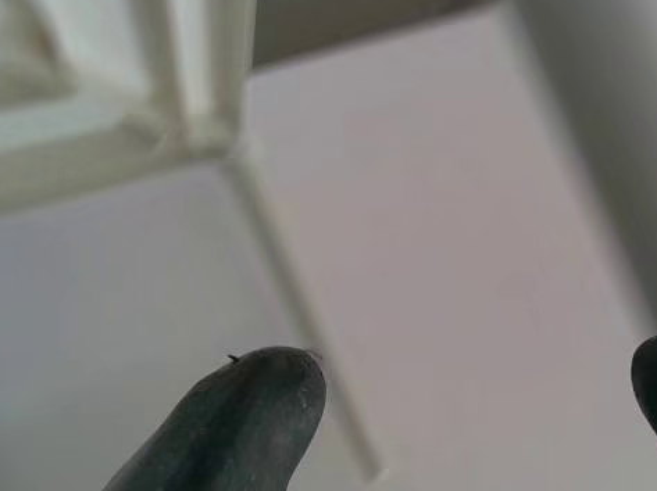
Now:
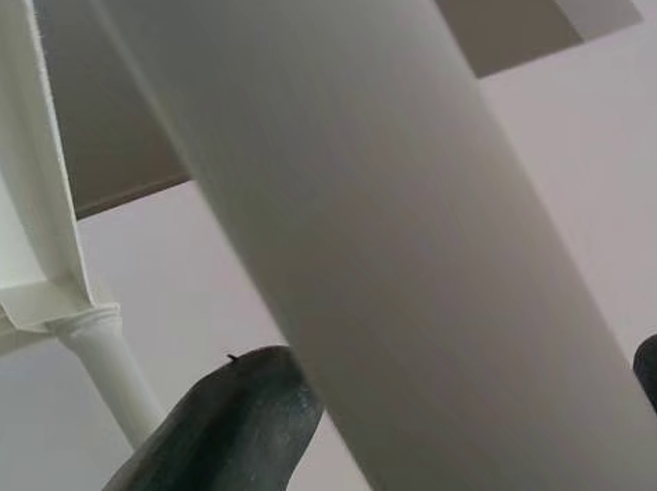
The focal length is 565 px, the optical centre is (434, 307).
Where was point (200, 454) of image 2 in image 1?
on the gripper
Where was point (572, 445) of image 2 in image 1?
out of view
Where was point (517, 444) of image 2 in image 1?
out of view
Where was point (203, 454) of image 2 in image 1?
on the gripper
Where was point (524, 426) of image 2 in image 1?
out of view
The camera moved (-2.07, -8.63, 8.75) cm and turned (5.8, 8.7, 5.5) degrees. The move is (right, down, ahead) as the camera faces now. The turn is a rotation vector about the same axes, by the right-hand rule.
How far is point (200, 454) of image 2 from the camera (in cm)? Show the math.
Match in image 1: it moves with the camera, so can't triangulate
Depth: about 6.5 cm
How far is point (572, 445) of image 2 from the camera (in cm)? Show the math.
Match in image 1: out of view, so can't triangulate
Depth: about 6.1 cm
